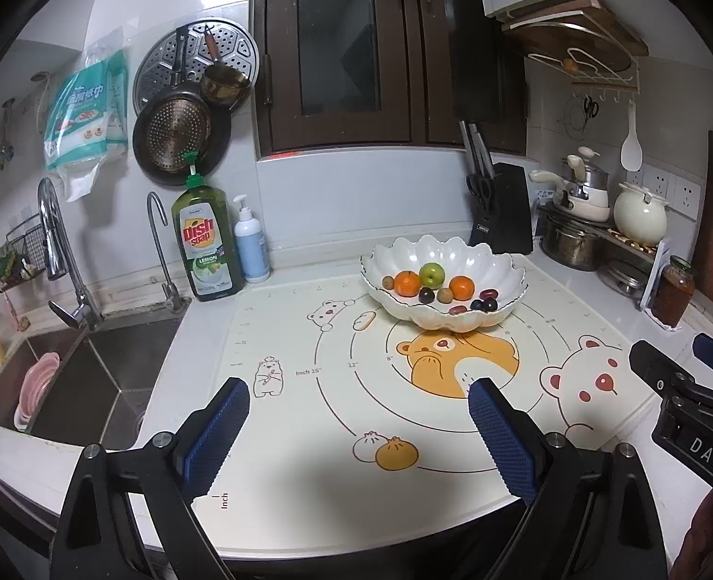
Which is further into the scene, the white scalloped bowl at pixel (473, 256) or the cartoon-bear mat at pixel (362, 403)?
the white scalloped bowl
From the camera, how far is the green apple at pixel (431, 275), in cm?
~49.0 cm
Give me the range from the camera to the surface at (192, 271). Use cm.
~49.6 cm
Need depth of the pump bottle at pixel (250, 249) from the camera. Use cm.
~55.1 cm
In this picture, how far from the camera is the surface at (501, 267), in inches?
~19.3 in
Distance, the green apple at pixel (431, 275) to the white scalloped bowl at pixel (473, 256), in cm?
~12.6 cm
